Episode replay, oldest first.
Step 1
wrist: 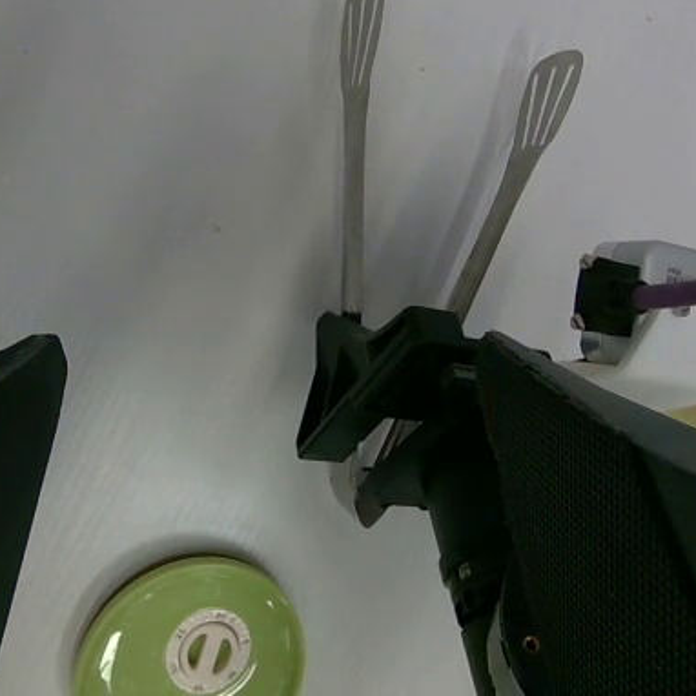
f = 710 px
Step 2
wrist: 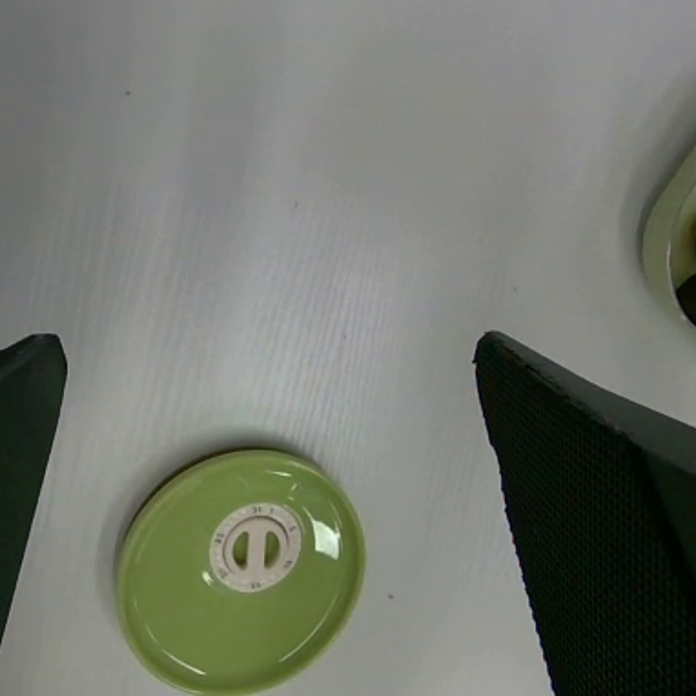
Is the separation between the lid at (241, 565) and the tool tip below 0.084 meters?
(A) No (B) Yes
A

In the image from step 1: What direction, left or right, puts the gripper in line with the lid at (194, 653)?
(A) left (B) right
A

